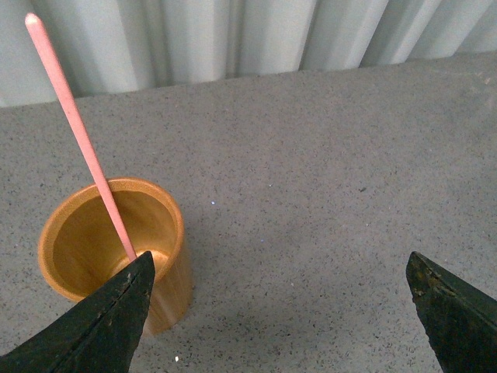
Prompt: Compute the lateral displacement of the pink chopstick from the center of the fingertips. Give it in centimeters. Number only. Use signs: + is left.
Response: 11.2

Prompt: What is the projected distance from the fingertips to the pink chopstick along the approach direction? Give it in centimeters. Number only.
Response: 9.2

